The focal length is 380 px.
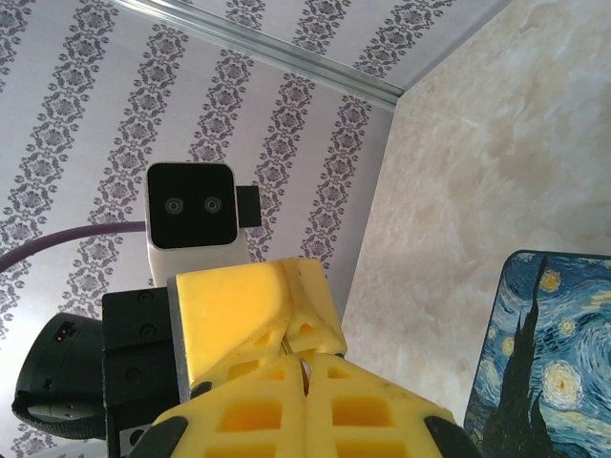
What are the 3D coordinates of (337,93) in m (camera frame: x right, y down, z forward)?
(0.068, -0.299, 0.805)

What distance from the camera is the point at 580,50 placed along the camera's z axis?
1.097 feet

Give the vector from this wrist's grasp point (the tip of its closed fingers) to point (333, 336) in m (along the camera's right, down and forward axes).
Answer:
(0.007, -0.005, 0.015)

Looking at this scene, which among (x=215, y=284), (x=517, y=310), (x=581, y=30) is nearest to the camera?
(x=215, y=284)

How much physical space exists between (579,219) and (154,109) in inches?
27.66

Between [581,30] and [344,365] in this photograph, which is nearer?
[344,365]

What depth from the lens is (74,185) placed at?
2.242ft

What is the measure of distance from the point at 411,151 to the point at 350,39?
0.247 m

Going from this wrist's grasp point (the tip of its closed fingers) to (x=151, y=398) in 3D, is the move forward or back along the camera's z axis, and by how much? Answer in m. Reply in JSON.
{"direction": "forward", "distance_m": 0.054}

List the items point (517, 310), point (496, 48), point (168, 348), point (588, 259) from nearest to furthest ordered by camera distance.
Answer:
point (168, 348) → point (588, 259) → point (517, 310) → point (496, 48)

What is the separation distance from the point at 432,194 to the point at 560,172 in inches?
8.19

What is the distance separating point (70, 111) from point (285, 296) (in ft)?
2.522

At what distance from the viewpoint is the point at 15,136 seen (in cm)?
66.5

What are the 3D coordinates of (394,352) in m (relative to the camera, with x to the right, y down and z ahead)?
(0.119, 0.160, 0.502)

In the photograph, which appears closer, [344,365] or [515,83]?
[344,365]

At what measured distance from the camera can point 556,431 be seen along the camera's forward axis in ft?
0.601

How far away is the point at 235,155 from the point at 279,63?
213 mm

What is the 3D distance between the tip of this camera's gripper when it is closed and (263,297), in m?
0.023

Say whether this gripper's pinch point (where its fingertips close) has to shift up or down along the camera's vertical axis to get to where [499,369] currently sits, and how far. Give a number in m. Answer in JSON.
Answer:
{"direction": "down", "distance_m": 0.048}

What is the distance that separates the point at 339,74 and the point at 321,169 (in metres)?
0.202

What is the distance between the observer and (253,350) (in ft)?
0.326

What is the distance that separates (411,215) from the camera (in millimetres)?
566

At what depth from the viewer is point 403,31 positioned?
631 millimetres

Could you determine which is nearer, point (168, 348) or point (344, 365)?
point (344, 365)

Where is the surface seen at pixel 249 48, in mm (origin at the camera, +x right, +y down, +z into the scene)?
(-113, -373, 754)

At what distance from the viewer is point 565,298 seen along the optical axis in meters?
0.198

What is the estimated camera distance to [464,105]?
507mm
